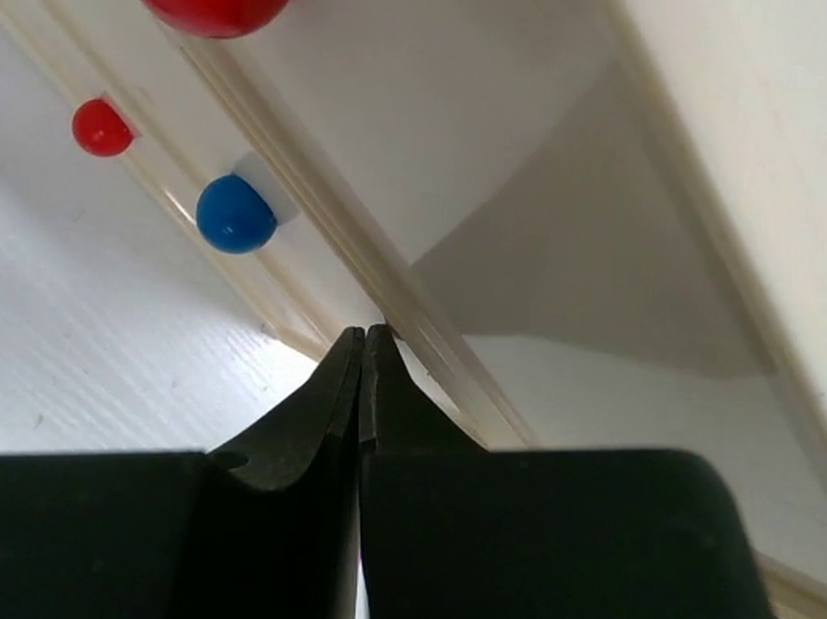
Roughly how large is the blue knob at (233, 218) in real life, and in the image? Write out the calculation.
True size ≈ 1.9 cm
Edge pixels: (205, 190), (261, 246)
Size in the image = √((261 - 205)² + (246 - 190)²) = 79 px
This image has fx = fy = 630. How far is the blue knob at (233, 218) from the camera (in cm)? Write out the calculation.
Depth = focal length × true size / size in the image = 630 × 1.9 / 79 = 15.2 cm
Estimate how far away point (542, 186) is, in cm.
6.7
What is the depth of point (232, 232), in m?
0.14
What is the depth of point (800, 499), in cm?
7.6
